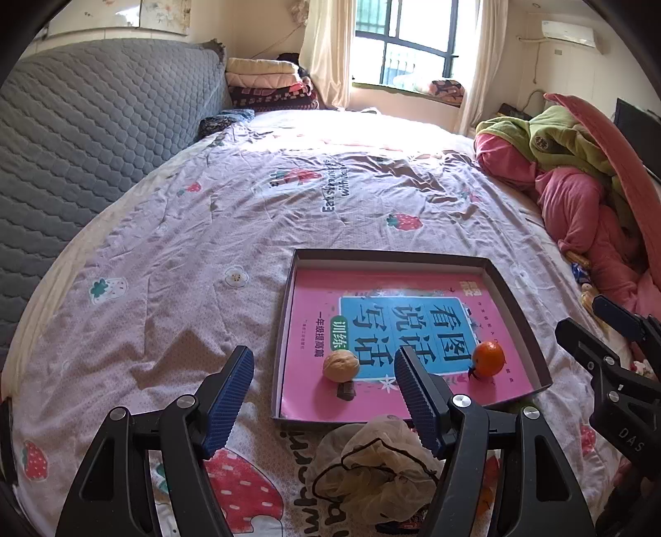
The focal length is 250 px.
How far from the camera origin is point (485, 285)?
338 millimetres

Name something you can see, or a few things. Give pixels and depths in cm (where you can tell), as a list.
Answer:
- crumpled plastic bag (372, 467): 15.0 cm
- pale strawberry-print cover (247, 231): 39.4 cm
- grey quilted headboard (82, 136)
- shallow box tray (413, 257): 35.0 cm
- orange (488, 358): 21.9 cm
- walnut (341, 364): 22.2 cm

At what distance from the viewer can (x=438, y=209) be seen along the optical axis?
0.508m

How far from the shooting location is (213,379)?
8.6 centimetres

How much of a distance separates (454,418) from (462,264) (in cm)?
33.6

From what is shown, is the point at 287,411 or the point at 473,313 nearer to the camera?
the point at 287,411

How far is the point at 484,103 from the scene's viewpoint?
193.9 cm

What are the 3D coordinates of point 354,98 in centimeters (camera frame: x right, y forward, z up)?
(28.6, 213.2, 192.4)

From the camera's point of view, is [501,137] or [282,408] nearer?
[282,408]

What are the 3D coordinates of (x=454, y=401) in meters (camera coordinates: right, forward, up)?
(0.044, 0.073, -0.040)

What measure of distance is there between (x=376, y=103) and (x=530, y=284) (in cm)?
263.2

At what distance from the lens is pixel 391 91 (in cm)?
209.1

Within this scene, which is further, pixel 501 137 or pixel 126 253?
pixel 501 137

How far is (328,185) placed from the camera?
0.526 metres

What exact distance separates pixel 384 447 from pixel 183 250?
0.374 m

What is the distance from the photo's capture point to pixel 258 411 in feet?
0.699

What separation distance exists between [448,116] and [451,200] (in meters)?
2.635

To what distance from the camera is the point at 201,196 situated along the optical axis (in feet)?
1.561
